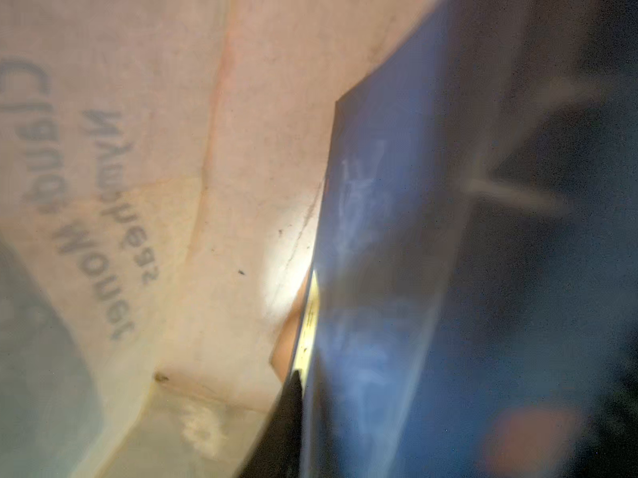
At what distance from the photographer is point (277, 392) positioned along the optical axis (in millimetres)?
233

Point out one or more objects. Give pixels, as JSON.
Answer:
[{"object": "dark blue book", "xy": [385, 268]}]

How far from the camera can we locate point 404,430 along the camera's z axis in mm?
62

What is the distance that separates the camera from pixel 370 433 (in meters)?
0.072

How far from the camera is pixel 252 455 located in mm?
63

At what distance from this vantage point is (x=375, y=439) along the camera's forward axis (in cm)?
7.0

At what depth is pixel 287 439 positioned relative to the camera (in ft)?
0.219
